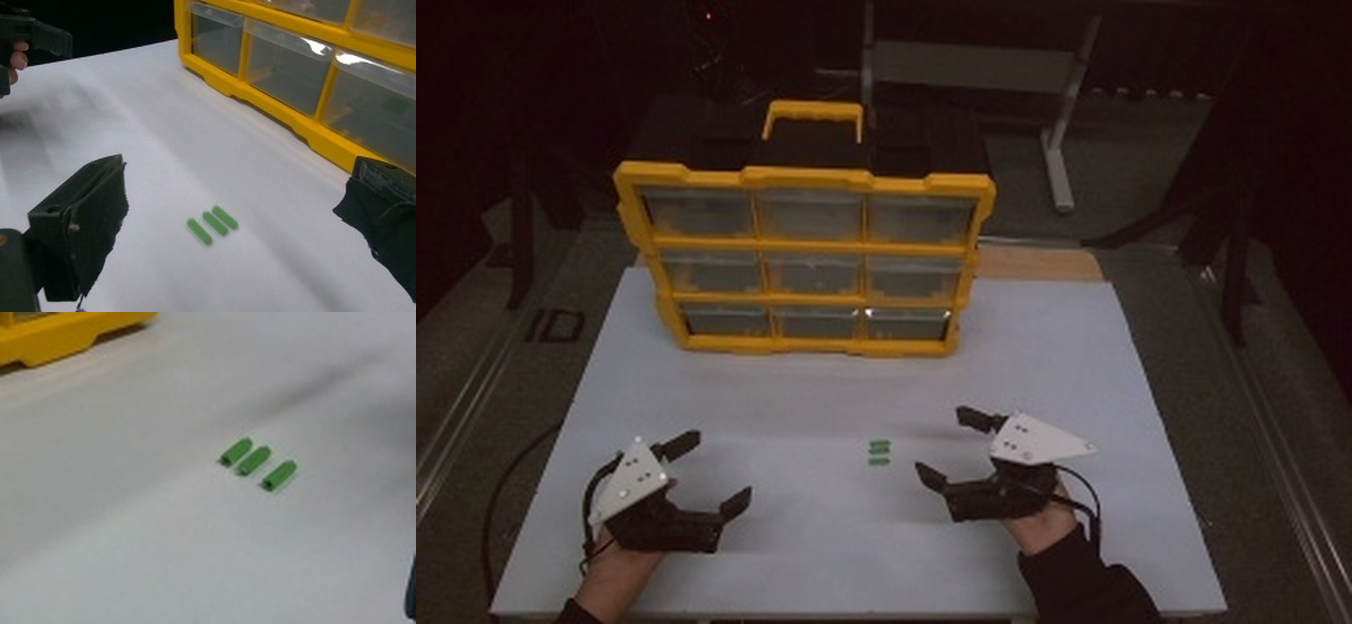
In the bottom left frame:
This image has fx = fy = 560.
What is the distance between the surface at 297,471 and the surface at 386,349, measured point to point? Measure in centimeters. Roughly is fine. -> 21
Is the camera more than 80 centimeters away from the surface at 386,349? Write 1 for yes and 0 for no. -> 0
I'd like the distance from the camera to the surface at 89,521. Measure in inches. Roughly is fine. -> 9
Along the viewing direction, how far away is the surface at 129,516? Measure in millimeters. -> 237
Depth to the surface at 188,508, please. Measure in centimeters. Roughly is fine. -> 25
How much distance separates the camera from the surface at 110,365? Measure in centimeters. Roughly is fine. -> 36
